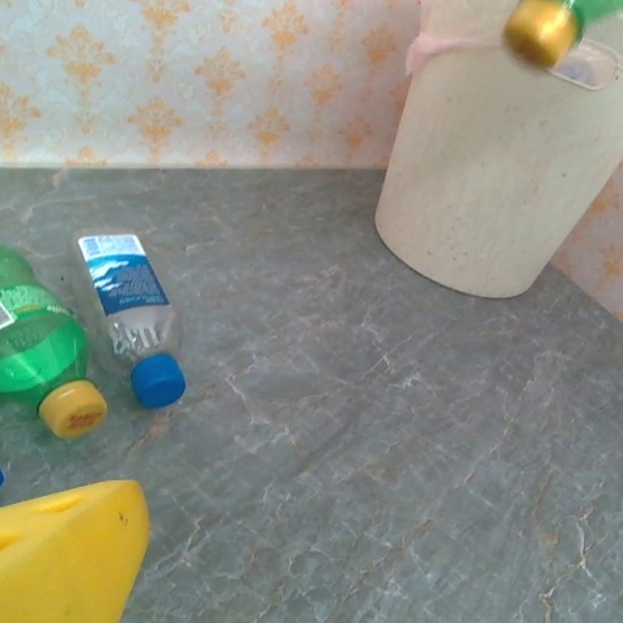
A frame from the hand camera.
Prompt: If a sheet were pulled sideways across the picture so it covered the green bottle near (30, 339) before the blue cap near (157, 380), which side would it come from, left or right?
A) right B) left
Response: B) left

Prompt: If the green bottle near (30, 339) is dragged toward the blue cap near (157, 380), which side of the green bottle near (30, 339) leads, left or right?
A) right B) left
Response: A) right

Prompt: Would shifting the gripper slightly leftward, as seen by the camera, bring it nearer to the orange cap near (73, 409)?
A) yes B) no
Response: A) yes

